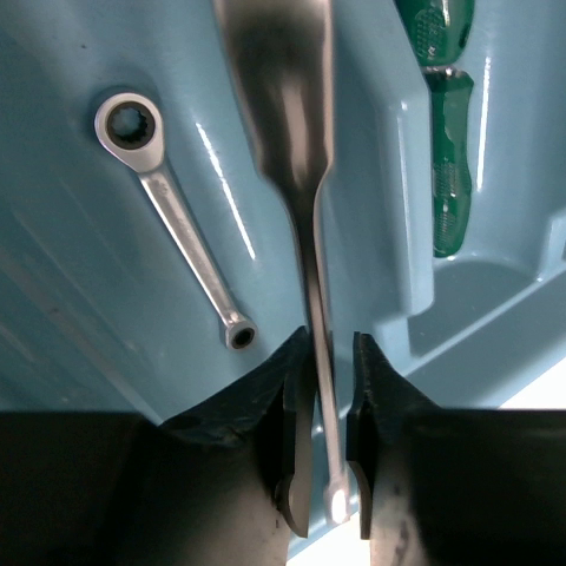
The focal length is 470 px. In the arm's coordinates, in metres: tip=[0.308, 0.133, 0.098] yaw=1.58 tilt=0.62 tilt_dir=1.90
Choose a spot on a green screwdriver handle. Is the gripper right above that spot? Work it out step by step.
Green screwdriver handle: at (449, 85)
Going straight down, the gripper lands at: (235, 228)
Offset right in the image ~ 0.099 m
Offset up in the image ~ 0.048 m
Image right, in the arm's axes = (cos(yaw), sin(yaw)) = (cos(1.58), sin(1.58)) = (-0.009, 1.000)
Image up, in the arm's axes = (-sin(yaw), cos(yaw)) = (-1.000, -0.009)
Move = offset right * image right + offset up * image up = 0.099 * (-0.009, 1.000) + 0.048 * (-1.000, -0.009) = (-0.049, 0.099) m
New position = tip + move = (0.308, 0.133) + (-0.049, 0.099) = (0.259, 0.232) m
Length of the move = sqrt((-0.049)**2 + 0.099**2) = 0.110 m
Lined up (within 0.02 m)? 0.110 >= 0.02, so no
